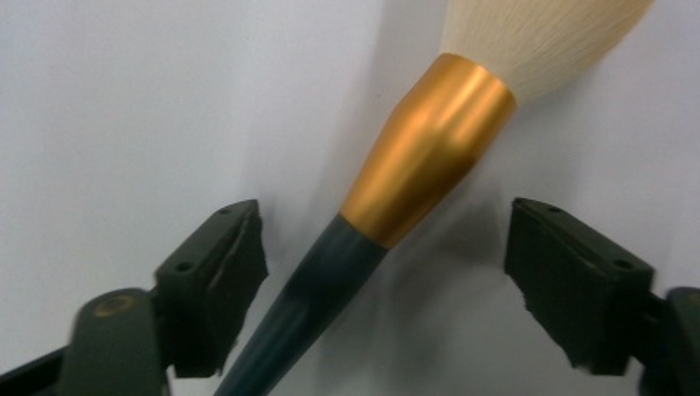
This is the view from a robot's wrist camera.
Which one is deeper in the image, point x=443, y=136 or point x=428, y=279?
Point x=428, y=279.

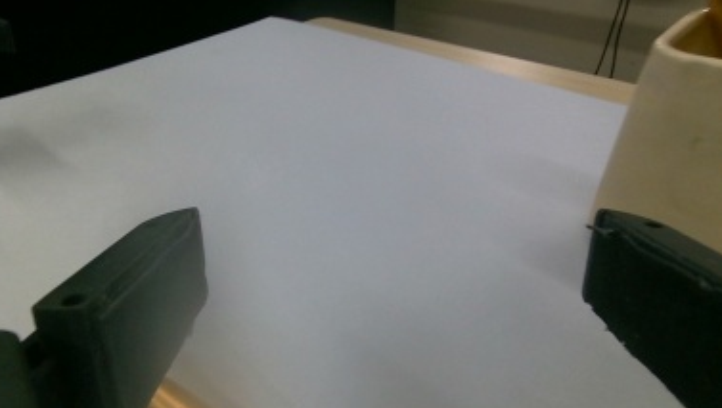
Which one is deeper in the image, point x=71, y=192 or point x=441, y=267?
Point x=71, y=192.

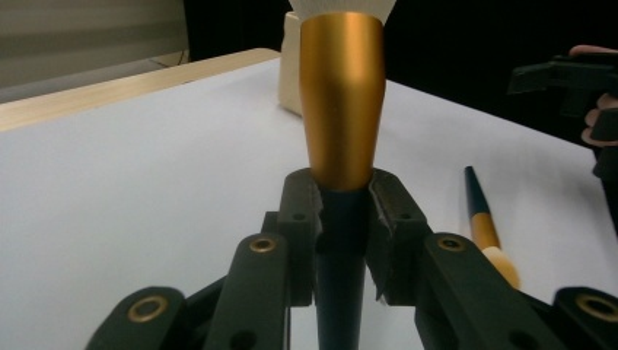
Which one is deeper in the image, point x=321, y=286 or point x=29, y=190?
Point x=29, y=190.

